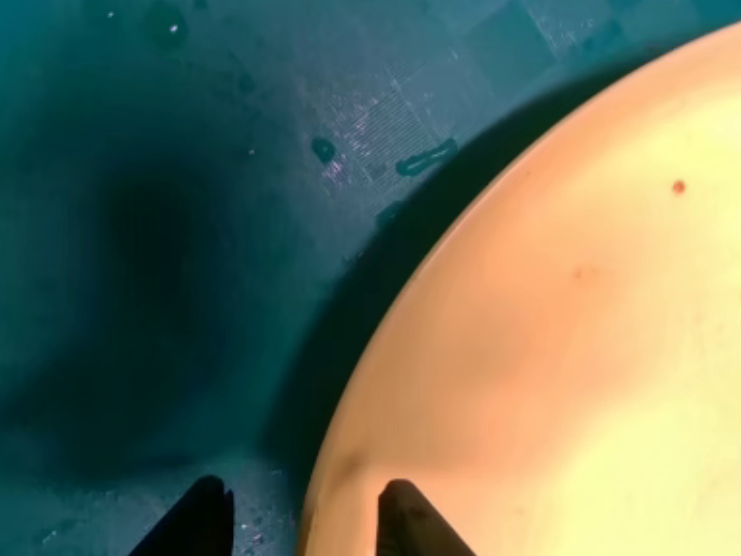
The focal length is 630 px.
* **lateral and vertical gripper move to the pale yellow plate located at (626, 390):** right: 5.7 centimetres, up: 0.8 centimetres
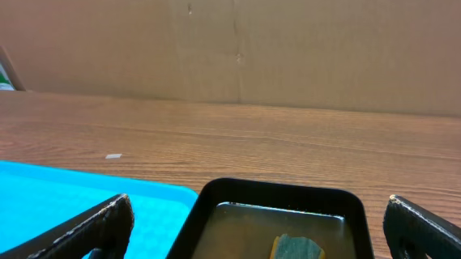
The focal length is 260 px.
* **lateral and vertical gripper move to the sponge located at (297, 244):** right: 4.0 centimetres, down: 15.4 centimetres
